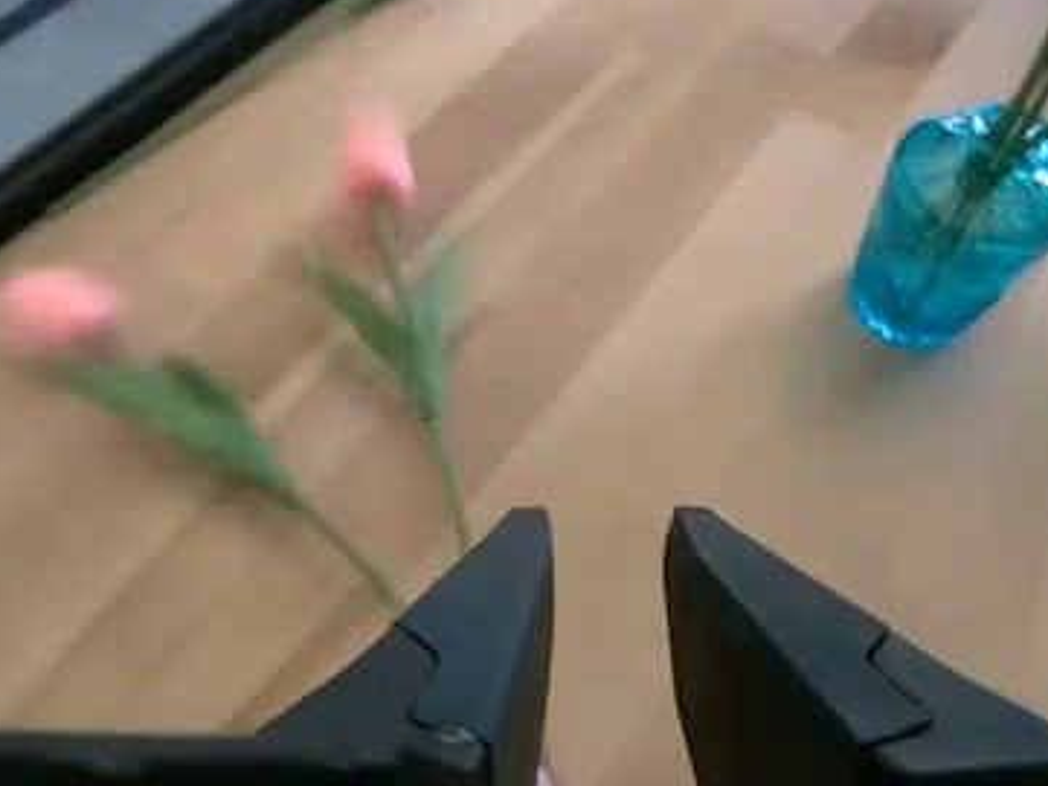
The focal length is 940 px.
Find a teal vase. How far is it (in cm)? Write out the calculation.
Pixel: (968, 221)
Edge pixels: (891, 162), (1012, 283)
Size in the image = √((1012 − 891)² + (283 − 162)²) = 171 px
Real size ≈ 6.6 cm
Depth = focal length × real size ÷ size in the image = 940 × 6.6 ÷ 171 = 36.3 cm
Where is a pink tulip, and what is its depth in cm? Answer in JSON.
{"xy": [59, 308], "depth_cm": 41.5}
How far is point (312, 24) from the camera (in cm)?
51.7
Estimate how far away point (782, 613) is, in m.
0.08
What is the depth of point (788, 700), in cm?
6.9
